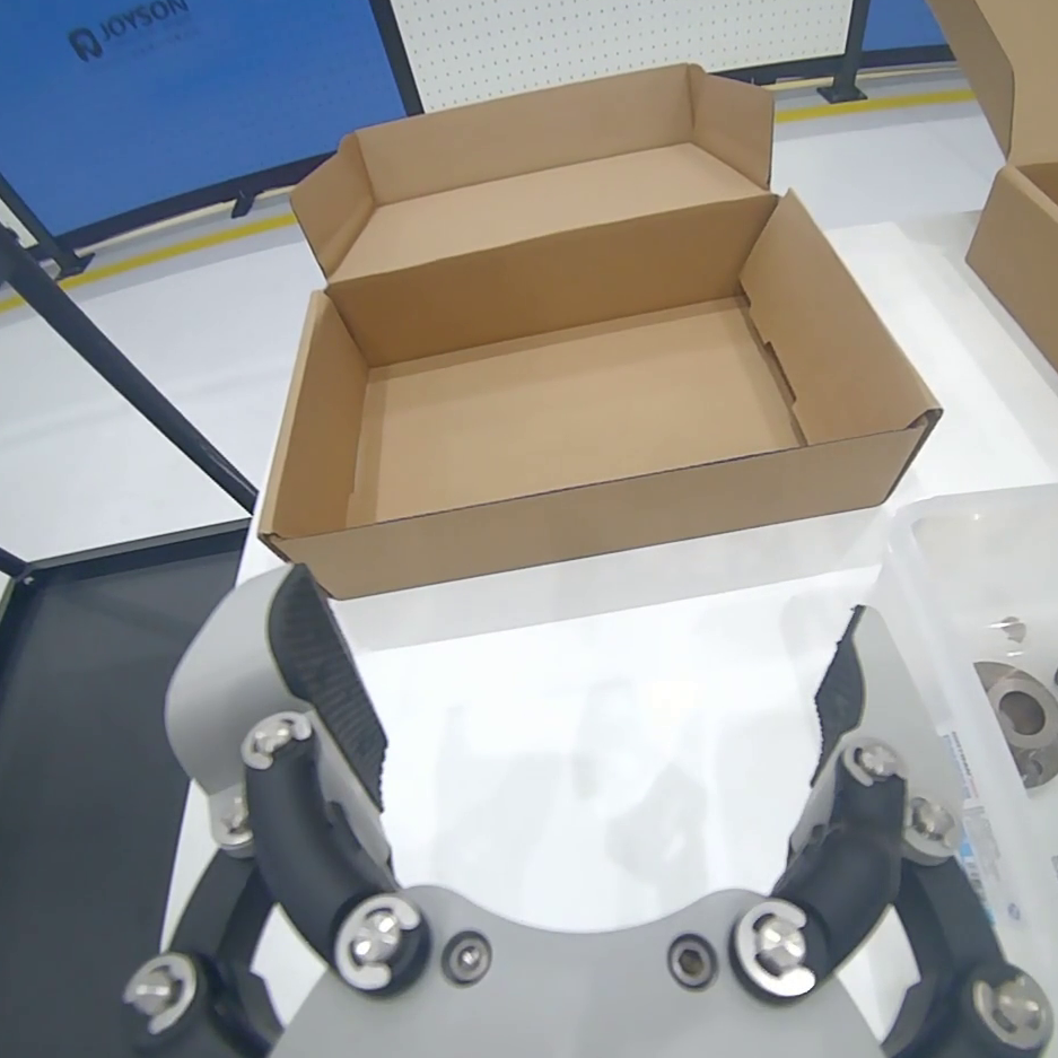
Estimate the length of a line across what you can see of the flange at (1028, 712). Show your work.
Actual size ≈ 4.8 cm
Endpoints: (1009, 665), (1055, 776)
Apparent size = √((1055 − 1009)² + (776 − 665)²) = 120 px
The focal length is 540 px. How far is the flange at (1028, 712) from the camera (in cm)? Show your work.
Distance = focal length × actual size / apparent size = 540 × 4.8 / 120 = 21.6 cm
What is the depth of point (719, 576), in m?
0.290
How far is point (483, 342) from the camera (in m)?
0.399
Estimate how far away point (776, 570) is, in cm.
28.7
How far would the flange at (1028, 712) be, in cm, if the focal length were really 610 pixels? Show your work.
Distance = focal length × actual size / apparent size = 610 × 4.8 / 120 = 24.4 cm
